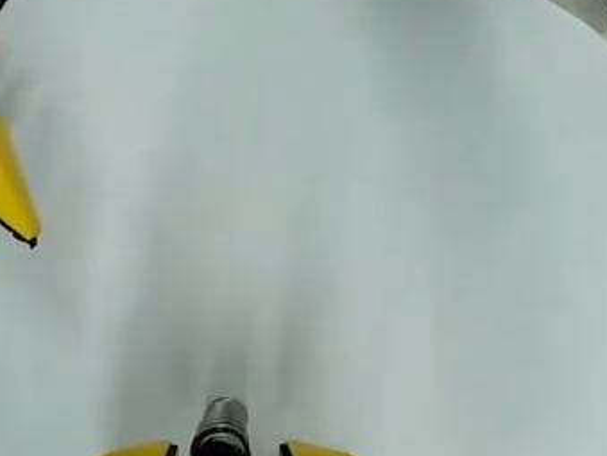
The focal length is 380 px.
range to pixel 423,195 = 7.0 inches
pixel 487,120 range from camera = 8.2 inches
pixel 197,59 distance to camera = 7.3 inches
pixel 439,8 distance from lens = 9.6 inches
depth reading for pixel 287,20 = 8.1 inches
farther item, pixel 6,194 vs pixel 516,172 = Pixel 516,172
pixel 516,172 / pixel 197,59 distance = 7.4 inches
